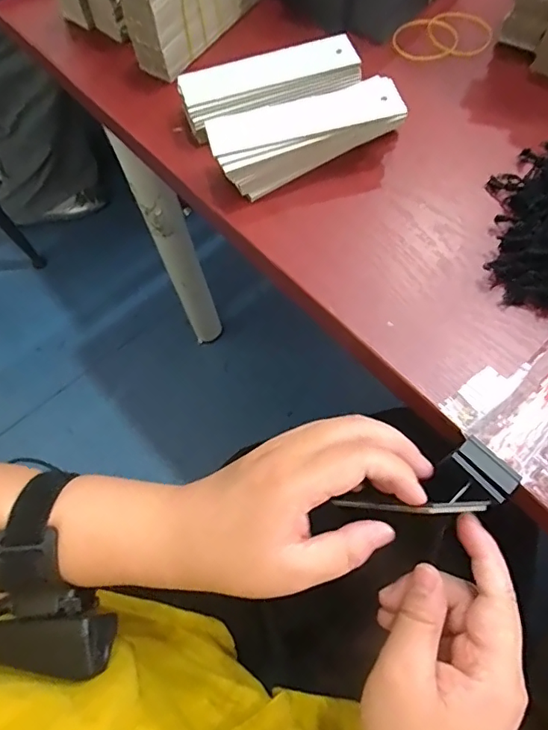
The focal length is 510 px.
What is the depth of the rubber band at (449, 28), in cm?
41.1
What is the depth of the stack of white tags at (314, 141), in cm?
34.3
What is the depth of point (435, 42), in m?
0.41
